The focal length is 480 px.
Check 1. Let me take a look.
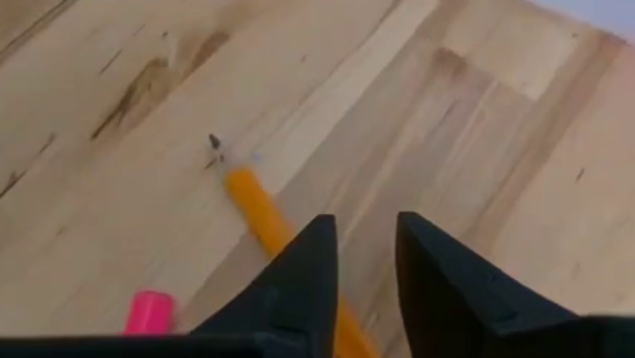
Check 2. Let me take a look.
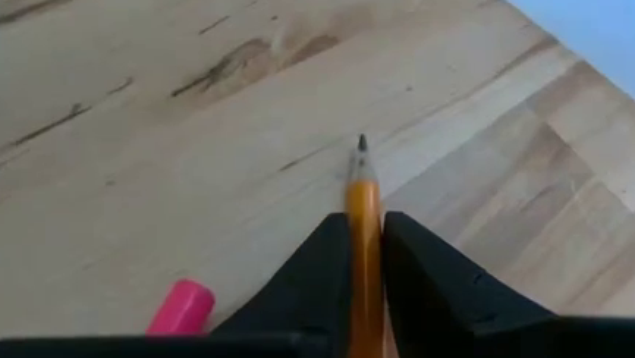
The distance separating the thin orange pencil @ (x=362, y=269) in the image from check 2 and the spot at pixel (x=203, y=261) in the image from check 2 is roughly 31 millimetres.
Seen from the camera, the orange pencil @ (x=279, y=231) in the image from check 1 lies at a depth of 119 millimetres.
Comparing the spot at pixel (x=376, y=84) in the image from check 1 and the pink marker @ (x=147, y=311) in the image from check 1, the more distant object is the spot at pixel (x=376, y=84) in the image from check 1.
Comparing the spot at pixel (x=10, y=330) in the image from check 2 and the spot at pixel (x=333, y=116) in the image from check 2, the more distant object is the spot at pixel (x=333, y=116) in the image from check 2.
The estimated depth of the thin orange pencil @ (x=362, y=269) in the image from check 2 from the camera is 95 millimetres.
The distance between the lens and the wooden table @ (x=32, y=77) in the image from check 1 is 135 millimetres.
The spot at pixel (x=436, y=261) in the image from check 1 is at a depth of 79 millimetres.
